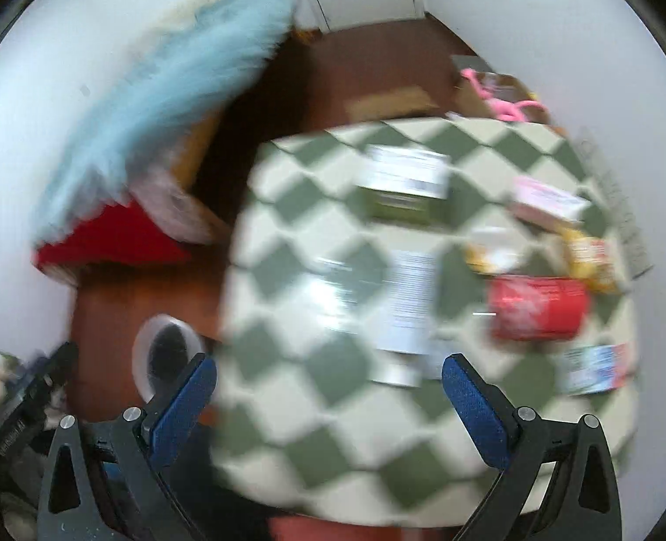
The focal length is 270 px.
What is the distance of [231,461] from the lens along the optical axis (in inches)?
10.18

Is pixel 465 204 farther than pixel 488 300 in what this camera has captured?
Yes

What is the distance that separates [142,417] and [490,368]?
10.92 inches

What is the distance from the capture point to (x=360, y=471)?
220 millimetres

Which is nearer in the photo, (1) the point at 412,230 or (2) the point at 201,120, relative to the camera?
(1) the point at 412,230

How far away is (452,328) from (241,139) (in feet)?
4.23

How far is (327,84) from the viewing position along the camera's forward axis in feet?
3.87

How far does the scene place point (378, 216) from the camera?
31.8 cm

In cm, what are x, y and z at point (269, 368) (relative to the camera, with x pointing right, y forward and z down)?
(-7.3, 29.1, 11.3)

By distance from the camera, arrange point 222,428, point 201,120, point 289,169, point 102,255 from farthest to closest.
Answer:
1. point 102,255
2. point 201,120
3. point 289,169
4. point 222,428

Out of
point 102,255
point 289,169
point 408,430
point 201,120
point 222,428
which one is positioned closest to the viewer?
point 408,430

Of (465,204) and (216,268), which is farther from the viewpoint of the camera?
(216,268)

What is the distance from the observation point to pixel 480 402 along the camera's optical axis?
0.07 m

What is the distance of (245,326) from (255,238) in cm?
12.3

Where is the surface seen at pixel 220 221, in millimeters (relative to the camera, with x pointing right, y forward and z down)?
(-365, 822, -161)

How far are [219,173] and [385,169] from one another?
1.08 meters

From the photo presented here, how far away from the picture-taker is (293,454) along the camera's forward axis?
0.24 metres

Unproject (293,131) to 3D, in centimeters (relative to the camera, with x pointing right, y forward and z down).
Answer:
(-17.2, 107.6, -61.5)

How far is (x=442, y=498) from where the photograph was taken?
0.18m

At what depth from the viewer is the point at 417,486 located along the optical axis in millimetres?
198

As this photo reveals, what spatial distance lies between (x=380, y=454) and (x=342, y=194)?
0.32 metres

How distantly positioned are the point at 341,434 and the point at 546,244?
316 mm

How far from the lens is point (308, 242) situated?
0.34 metres
